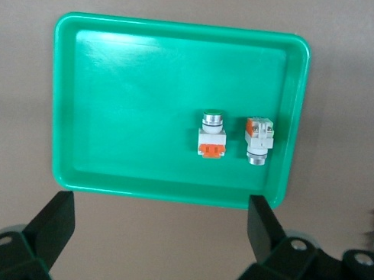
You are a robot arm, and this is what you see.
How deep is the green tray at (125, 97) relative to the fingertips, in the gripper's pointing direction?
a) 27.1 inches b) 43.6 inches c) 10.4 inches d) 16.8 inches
c

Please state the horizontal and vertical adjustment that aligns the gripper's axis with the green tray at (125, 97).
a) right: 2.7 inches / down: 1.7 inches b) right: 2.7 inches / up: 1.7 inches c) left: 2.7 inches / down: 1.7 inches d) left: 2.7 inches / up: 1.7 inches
d

